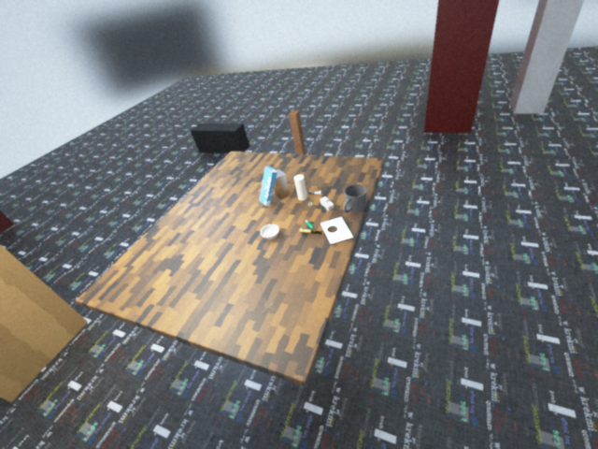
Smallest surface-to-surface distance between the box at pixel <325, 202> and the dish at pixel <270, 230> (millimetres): 177
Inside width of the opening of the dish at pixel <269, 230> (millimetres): 56
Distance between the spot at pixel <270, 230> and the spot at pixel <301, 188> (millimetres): 188
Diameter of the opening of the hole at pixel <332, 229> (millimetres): 34
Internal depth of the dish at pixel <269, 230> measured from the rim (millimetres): 14
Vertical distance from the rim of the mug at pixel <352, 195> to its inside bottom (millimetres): 60
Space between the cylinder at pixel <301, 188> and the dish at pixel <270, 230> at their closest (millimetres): 160
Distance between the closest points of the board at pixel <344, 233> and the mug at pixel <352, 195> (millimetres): 19
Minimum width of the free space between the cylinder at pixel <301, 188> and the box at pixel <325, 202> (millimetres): 63
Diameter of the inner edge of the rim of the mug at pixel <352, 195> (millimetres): 68
